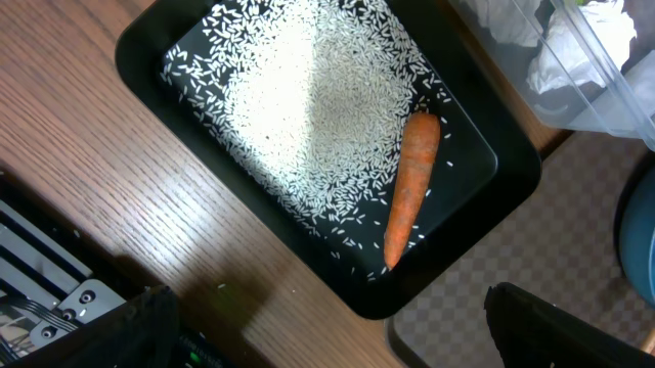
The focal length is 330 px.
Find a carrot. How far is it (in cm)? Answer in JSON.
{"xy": [422, 136], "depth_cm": 24.9}
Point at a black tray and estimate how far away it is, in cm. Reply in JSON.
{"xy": [481, 190], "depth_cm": 29.2}
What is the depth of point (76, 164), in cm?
24.7
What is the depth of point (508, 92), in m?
0.280
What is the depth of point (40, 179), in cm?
24.6
